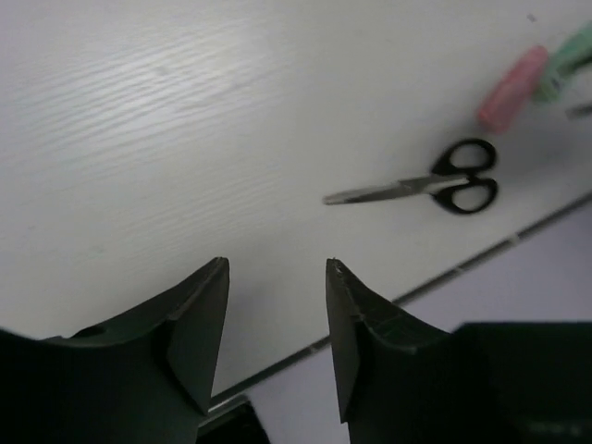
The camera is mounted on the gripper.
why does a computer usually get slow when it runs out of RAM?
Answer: It starts swapping data to disk, which is much slower than memory.
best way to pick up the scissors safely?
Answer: Grip them by the handles and keep the blades closed and pointed away from people.
Work out how far the black-handled scissors at (444, 183) is from the camera's viewpoint. [cm] Reply in plain English.
Answer: Depth: 30.0 cm.
Estimate how far from the lens the spot at pixel (417, 205) is. [cm] Reply in plain English.
Answer: I'd estimate 29.9 cm.
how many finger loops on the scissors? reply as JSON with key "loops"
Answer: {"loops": 2}
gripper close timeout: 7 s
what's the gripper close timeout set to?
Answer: 7 seconds
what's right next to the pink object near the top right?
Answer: a pale green object
